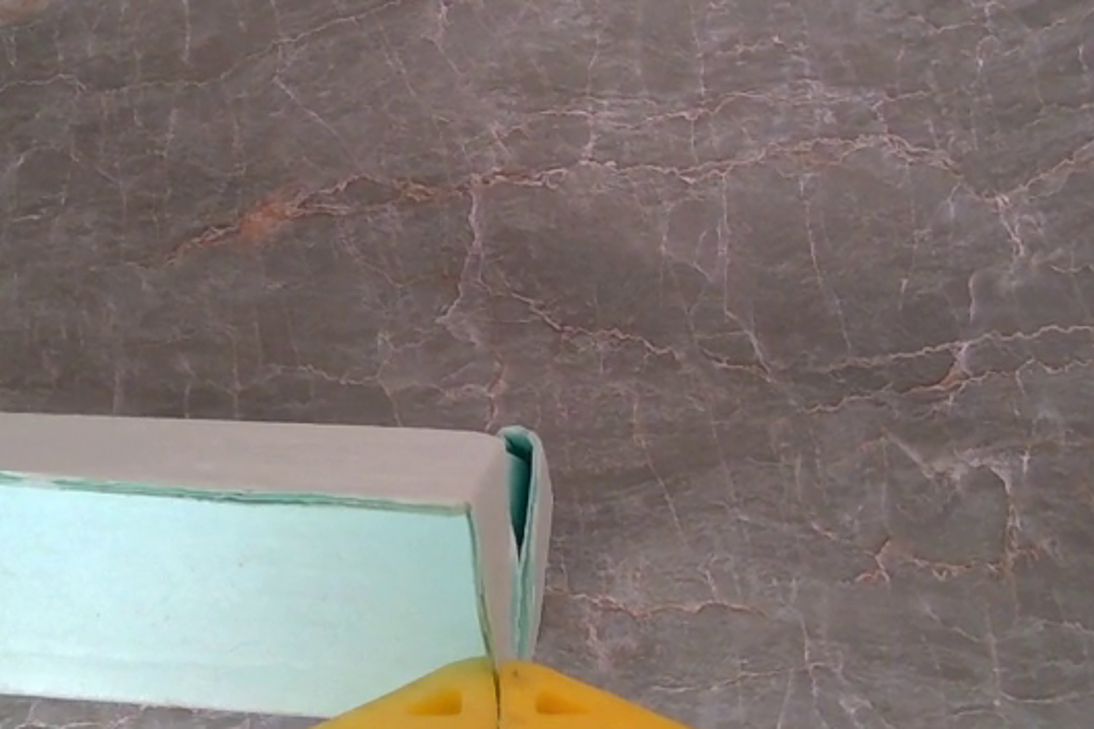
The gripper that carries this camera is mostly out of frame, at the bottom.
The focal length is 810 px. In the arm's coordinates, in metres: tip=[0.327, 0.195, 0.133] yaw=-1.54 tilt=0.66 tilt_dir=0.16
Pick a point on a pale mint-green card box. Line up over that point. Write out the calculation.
Pale mint-green card box: at (139, 560)
Spot straight below the gripper: (551, 626)
Error right in the image ≈ -0.051 m
Error up in the image ≈ 0.017 m
Image right, in the arm's axes = (cos(yaw), sin(yaw)) = (cos(-1.54), sin(-1.54)) = (0.031, -1.000)
Image up, in the arm's axes = (-sin(yaw), cos(yaw)) = (1.000, 0.031)
Move = error right * image right + error up * image up = -0.051 * (0.031, -1.000) + 0.017 * (1.000, 0.031) = (0.015, 0.052) m
Target = tip + move = (0.327, 0.195) + (0.015, 0.052) = (0.342, 0.247) m
Distance to move = sqrt(0.015^2 + 0.052^2) = 0.054 m
Lined up before the move (within 0.02 m)? 0.054 >= 0.02, so no
